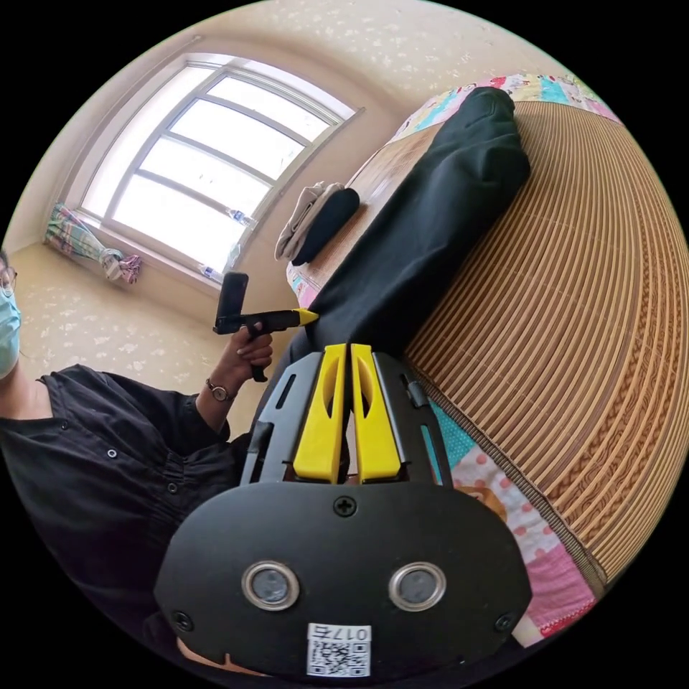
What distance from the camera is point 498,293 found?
0.517ft

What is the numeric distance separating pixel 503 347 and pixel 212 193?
6.368ft

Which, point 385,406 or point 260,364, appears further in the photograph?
point 260,364

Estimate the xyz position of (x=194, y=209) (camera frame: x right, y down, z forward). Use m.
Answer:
(-1.159, -1.113, 1.114)

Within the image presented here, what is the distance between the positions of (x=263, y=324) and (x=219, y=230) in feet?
5.104

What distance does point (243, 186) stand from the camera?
1.165m

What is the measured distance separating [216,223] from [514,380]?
1.874 m

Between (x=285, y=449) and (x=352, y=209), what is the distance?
665mm

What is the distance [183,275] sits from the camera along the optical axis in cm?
120.7

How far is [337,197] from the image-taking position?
50.2 cm

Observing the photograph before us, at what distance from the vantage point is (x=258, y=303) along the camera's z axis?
4.943ft

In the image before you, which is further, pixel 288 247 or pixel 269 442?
pixel 288 247

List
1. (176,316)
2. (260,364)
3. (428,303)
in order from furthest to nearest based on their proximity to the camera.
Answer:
(176,316) > (260,364) > (428,303)

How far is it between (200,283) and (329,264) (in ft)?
4.331

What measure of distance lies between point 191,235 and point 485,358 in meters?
1.930

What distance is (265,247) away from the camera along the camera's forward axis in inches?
52.04

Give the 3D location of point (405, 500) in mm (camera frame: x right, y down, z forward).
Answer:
(18, 41, 44)

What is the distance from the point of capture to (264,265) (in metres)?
1.382

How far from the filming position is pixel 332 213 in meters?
0.534

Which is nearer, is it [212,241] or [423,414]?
[423,414]

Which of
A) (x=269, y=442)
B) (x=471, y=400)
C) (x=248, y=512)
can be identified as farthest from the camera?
(x=471, y=400)

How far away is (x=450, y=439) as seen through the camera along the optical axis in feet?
0.501

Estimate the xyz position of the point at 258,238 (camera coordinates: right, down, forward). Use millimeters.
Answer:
(-601, -817, 1279)
